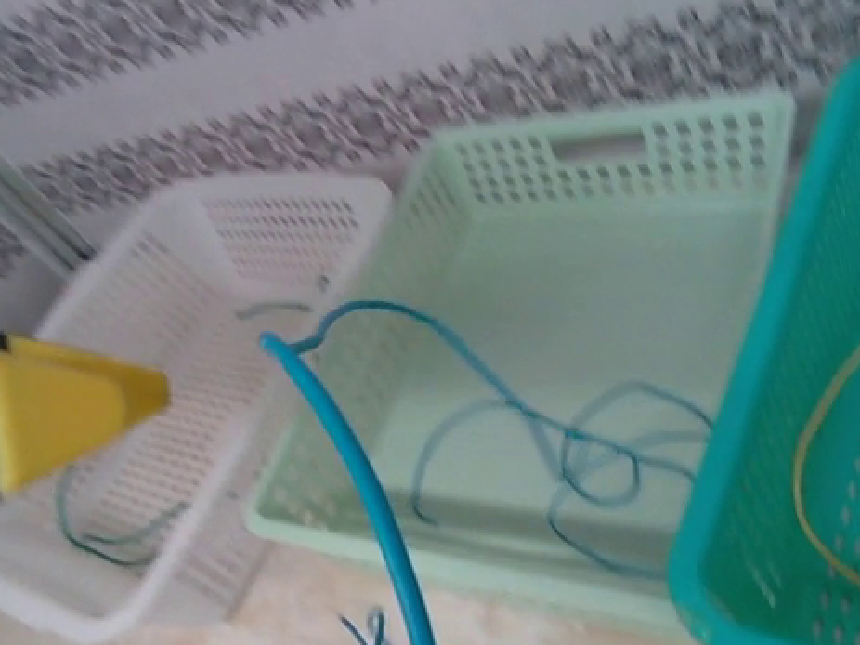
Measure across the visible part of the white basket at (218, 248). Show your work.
True size ≈ 34.8 cm
Opposite edges: (49, 629), (299, 175)
Size in pixels = sqrt((299 - 49)^2 + (629 - 175)^2) = 518 px
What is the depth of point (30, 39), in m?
0.64
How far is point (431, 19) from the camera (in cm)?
53.6
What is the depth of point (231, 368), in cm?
61.3
